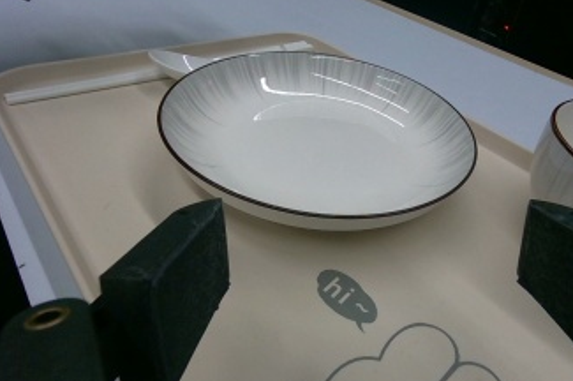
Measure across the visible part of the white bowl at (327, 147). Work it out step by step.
Real span ≈ 17.5 cm
Edge pixels: (160, 115), (471, 167)
Span in the image = √((471 − 160)² + (167 − 115)²) = 315 px
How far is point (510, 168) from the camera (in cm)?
27.1
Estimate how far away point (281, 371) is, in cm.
14.2
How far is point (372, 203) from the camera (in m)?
0.222
